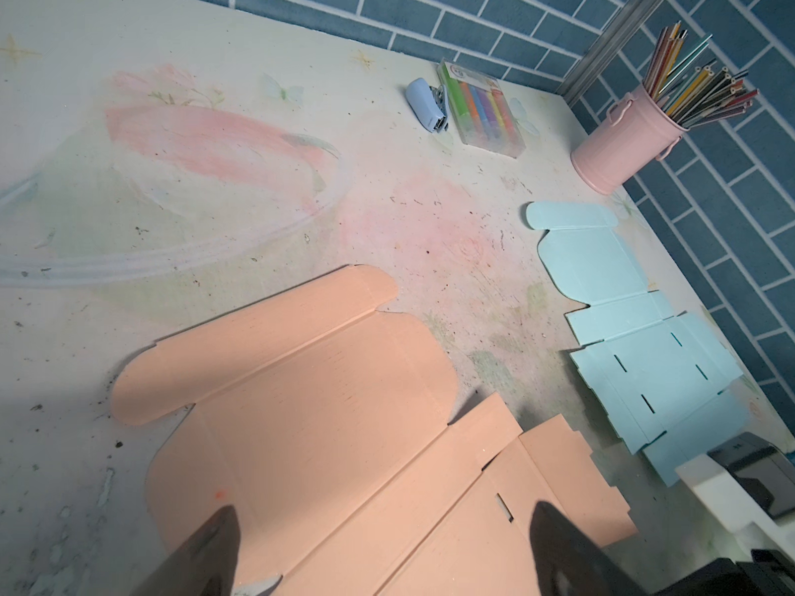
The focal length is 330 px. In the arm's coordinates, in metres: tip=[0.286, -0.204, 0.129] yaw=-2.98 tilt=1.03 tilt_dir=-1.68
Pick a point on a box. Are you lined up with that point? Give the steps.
Box: pixel (321, 413)
Where the gripper would land if lowered vertically: (291, 523)
Gap right in the picture ~ 0.012 m
Gap up in the picture ~ 0.060 m
Picture right, in the arm's axes = (cos(yaw), sin(yaw)) = (cos(-2.98), sin(-2.98)) = (-0.987, -0.161)
Picture up, in the arm's axes = (-sin(yaw), cos(yaw)) = (0.161, -0.987)
Move = gap right * picture right + gap up * picture up = 0.012 * (-0.987, -0.161) + 0.060 * (0.161, -0.987) = (-0.002, -0.061) m
Target = tip + move = (0.286, -0.204) + (-0.002, -0.061) = (0.284, -0.265) m
Distance to move = sqrt((-0.002)**2 + (-0.061)**2) = 0.061 m
Lined up (within 0.02 m)? 0.061 >= 0.02, so no
